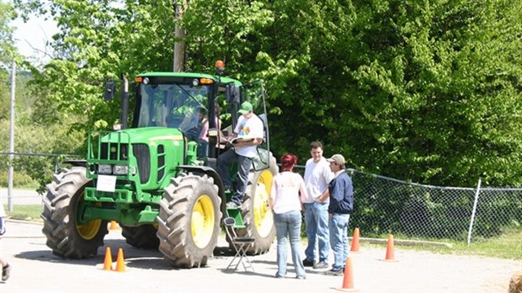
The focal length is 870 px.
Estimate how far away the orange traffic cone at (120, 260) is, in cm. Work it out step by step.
Edge pixels: (120, 247), (120, 272)
Actual size ≈ 35.1 cm
Size in pixels = 272 - 247 = 25 px
Depth = focal length · actual size / size in pixels = 870 · 35.1 / 25 = 1221.5 cm
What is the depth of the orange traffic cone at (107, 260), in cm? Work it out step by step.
Edge pixels: (107, 246), (107, 270)
Actual size ≈ 34.6 cm
Size in pixels = 270 - 246 = 24 px
Depth = focal length · actual size / size in pixels = 870 · 34.6 / 24 = 1254.2 cm
